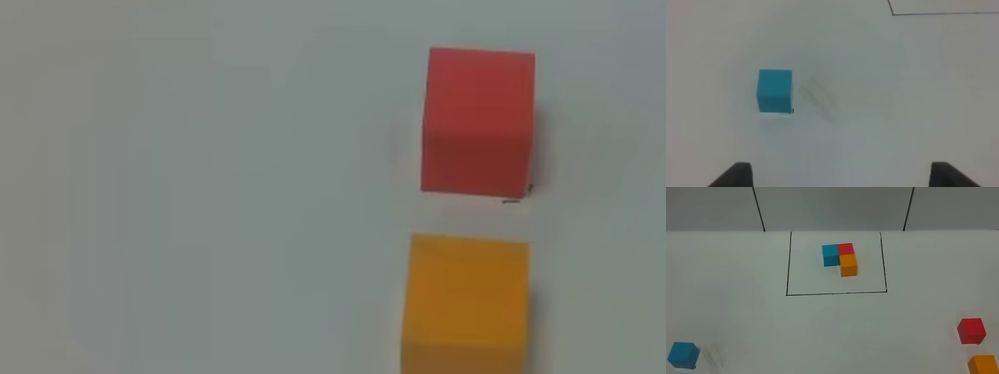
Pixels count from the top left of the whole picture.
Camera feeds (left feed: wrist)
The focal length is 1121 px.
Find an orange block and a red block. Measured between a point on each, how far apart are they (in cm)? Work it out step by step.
Orange block: at (467, 310), depth ≈ 36.7 cm
Red block: at (482, 120), depth ≈ 41.0 cm
Difference in the image plane ≈ 6.6 cm
Depth difference = 41.0 − 36.7 = 4.3 cm
Distance = √(difference in the image plane² + depth difference²) = √(6.6² + 4.3²) = 7.9 cm
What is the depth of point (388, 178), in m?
0.445
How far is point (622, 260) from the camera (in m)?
0.428
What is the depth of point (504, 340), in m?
0.362
